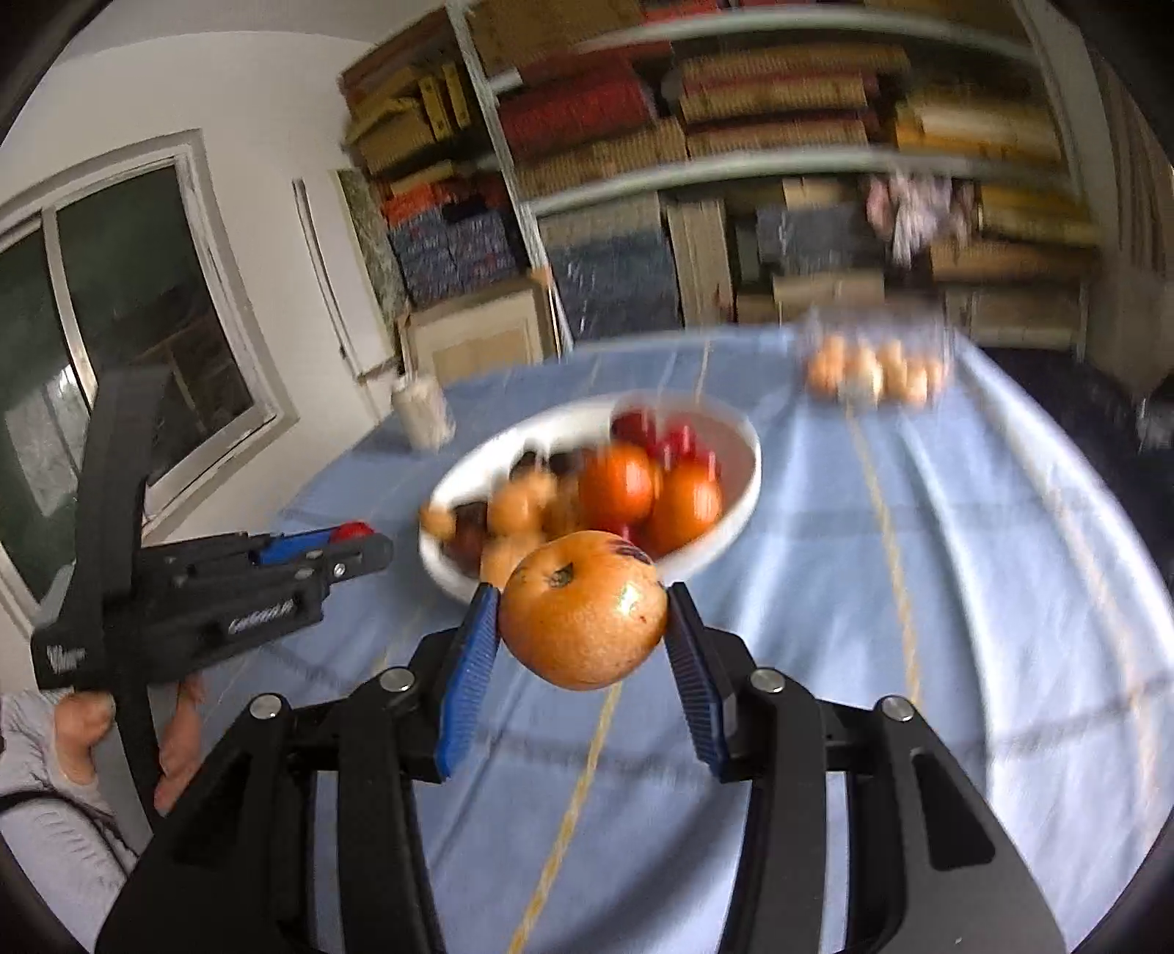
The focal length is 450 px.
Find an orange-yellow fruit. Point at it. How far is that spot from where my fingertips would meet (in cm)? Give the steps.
Where the fingertips would meet: pixel (583, 607), depth ≈ 12.9 cm
Orange-yellow fruit: pixel (585, 617), depth ≈ 10.3 cm
Ahead = object depth − fingertip depth = 10.3 − 12.9 = -2.6 cm
Right of the fingertips ≈ 0.0 cm
Down from the fingertips ≈ -0.5 cm
Total distance = √(ahead² + right² + down²) = √((-2.6)² + 0.0² + (-0.5)²) = 2.6 cm
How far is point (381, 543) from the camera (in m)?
0.204
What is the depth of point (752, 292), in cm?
123.8
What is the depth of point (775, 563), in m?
0.247
